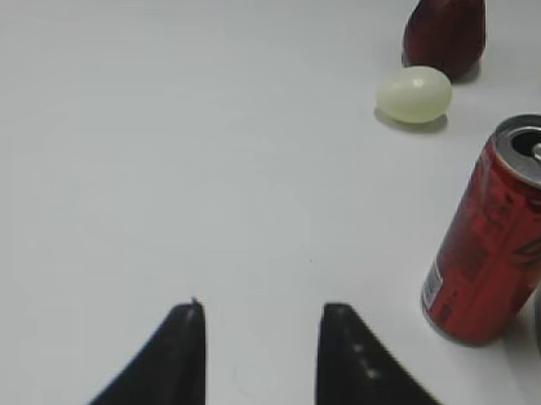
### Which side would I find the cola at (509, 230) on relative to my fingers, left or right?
right

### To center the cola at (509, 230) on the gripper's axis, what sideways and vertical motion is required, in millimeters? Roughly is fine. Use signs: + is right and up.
119, -54

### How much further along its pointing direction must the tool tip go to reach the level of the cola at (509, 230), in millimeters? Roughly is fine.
174

